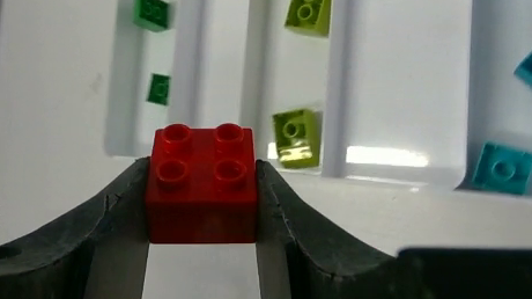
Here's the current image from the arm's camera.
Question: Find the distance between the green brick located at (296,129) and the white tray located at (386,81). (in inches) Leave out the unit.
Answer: 3.3

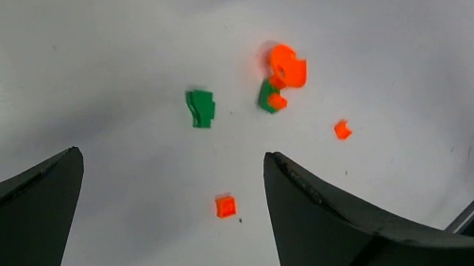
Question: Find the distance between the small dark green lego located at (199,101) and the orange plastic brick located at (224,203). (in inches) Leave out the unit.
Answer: 3.7

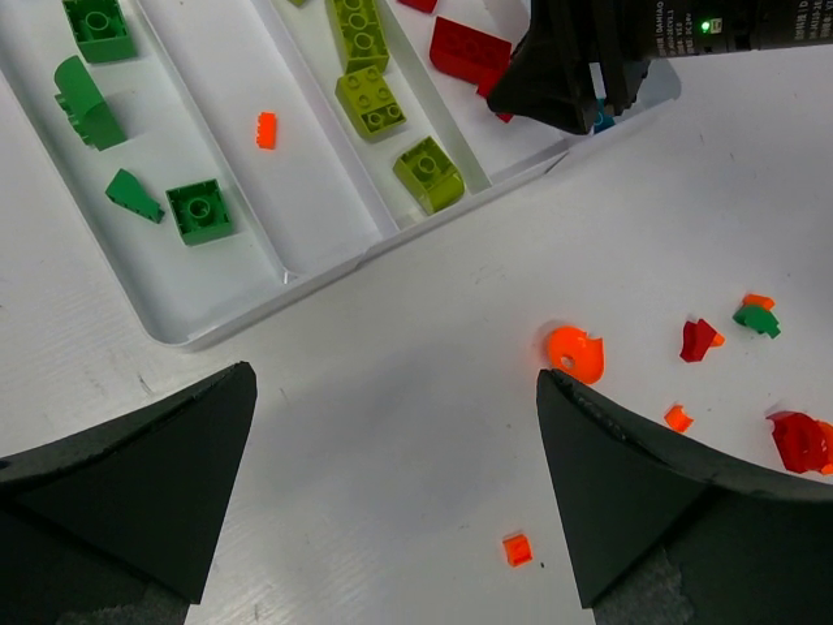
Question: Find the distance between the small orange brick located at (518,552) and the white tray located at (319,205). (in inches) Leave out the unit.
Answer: 11.1

